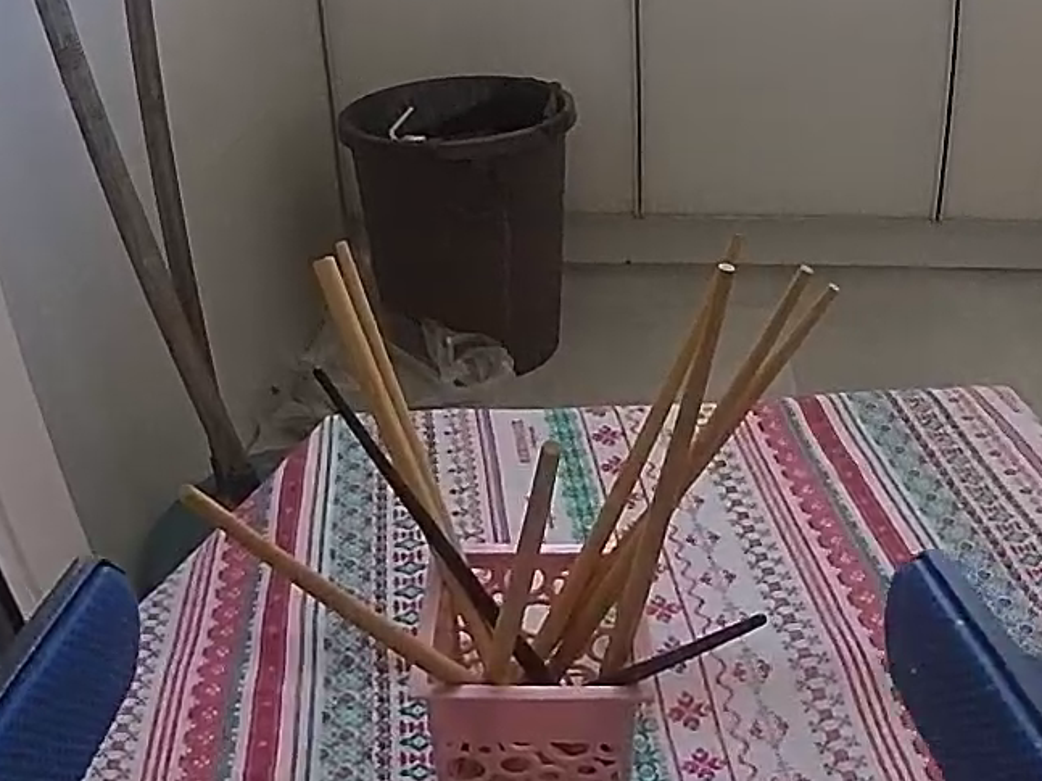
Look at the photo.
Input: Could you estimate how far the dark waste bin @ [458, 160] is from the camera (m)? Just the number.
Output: 0.989
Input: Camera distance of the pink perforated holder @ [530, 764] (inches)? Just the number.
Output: 12.4
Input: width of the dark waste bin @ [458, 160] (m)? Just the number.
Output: 0.216
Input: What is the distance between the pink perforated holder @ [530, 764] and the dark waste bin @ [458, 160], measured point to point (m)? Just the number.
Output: 0.741
